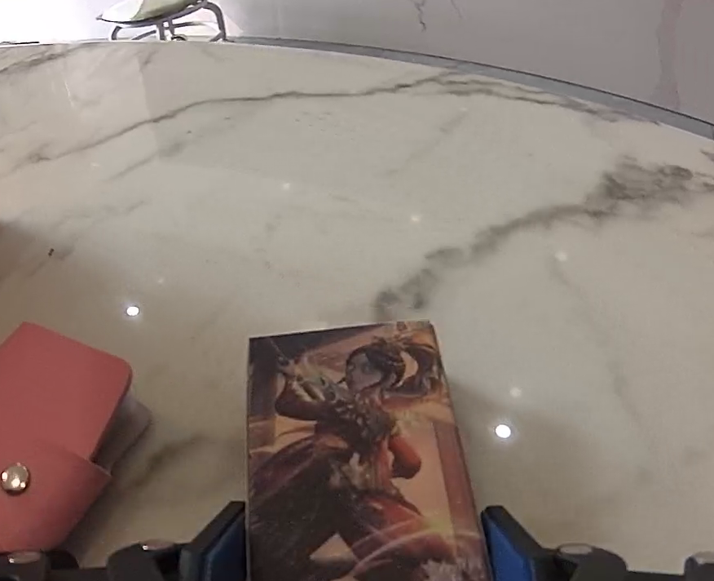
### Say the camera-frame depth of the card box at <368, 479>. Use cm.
12.8

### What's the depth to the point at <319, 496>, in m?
0.126

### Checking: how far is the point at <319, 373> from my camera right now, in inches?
5.9

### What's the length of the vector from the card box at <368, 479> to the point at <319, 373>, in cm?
3.3

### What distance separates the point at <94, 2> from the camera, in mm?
1628

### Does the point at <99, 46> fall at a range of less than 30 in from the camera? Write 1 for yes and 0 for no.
1

